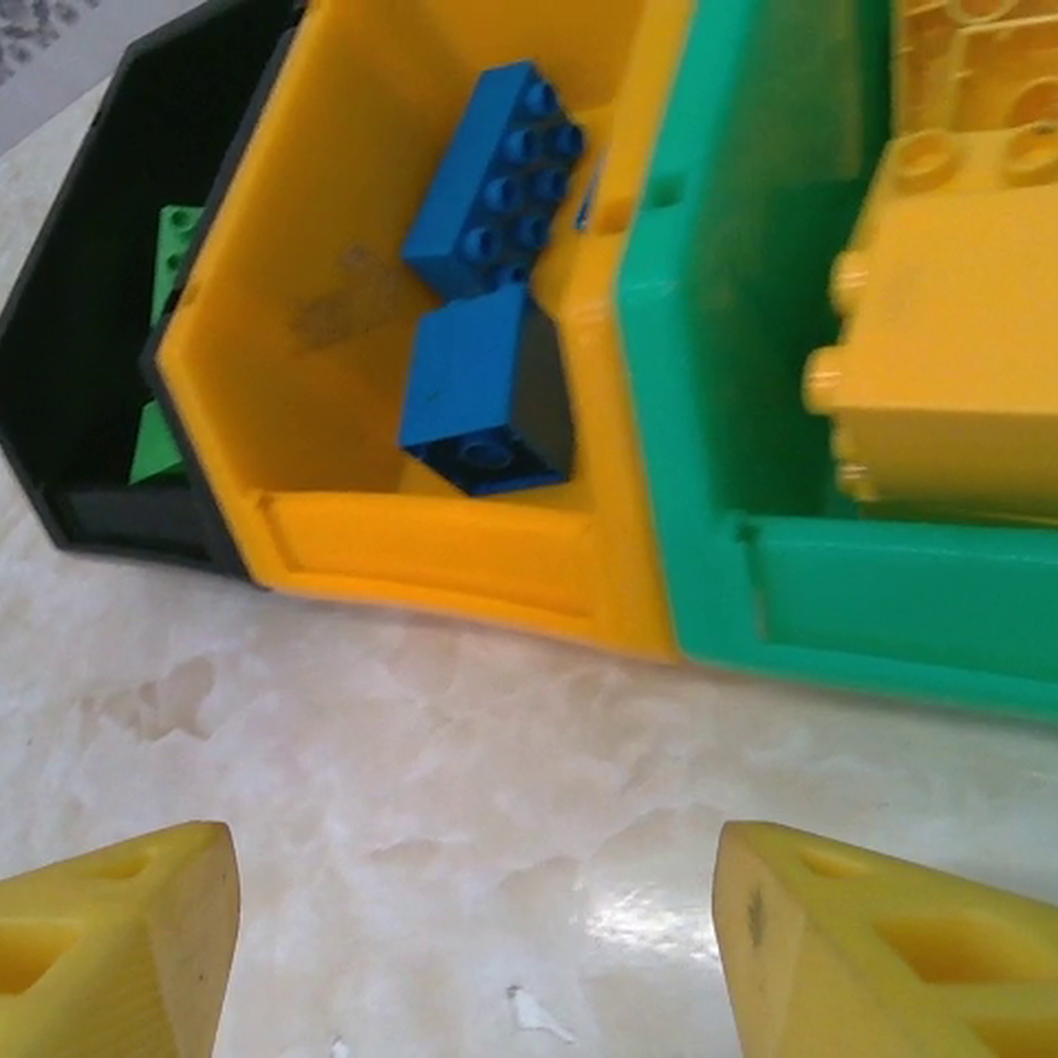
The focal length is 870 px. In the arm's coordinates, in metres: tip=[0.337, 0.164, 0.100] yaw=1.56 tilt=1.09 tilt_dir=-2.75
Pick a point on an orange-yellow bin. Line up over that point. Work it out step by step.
Orange-yellow bin: at (287, 347)
Where the gripper would land: (771, 923)
Offset right in the image ≈ -0.078 m
Offset up in the image ≈ 0.133 m
Image right, in the arm's axes = (cos(yaw), sin(yaw)) = (cos(1.56), sin(1.56)) = (0.011, 1.000)
Image up, in the arm's axes = (-sin(yaw), cos(yaw)) = (-1.000, 0.011)
Move = offset right × image right + offset up × image up = -0.078 × (0.011, 1.000) + 0.133 × (-1.000, 0.011) = (-0.134, -0.077) m
Target = tip + move = (0.337, 0.164) + (-0.134, -0.077) = (0.203, 0.087) m
Length of the move = √((-0.134)² + (-0.077)²) = 0.155 m
Lined up already (within 0.02 m)? 0.155 ≥ 0.02, so no
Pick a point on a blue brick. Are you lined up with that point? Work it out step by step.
Blue brick: at (499, 188)
Where the gripper would land: (771, 923)
Offset right in the image ≈ -0.029 m
Offset up in the image ≈ 0.180 m
Image right, in the arm's axes = (cos(yaw), sin(yaw)) = (cos(1.56), sin(1.56)) = (0.011, 1.000)
Image up, in the arm's axes = (-sin(yaw), cos(yaw)) = (-1.000, 0.011)
Move = offset right × image right + offset up × image up = -0.029 × (0.011, 1.000) + 0.180 × (-1.000, 0.011) = (-0.180, -0.027) m
Target = tip + move = (0.337, 0.164) + (-0.180, -0.027) = (0.157, 0.137) m
Length of the move = √((-0.180)² + (-0.027)²) = 0.182 m
Lined up (within 0.02 m)? 0.182 ≥ 0.02, so no
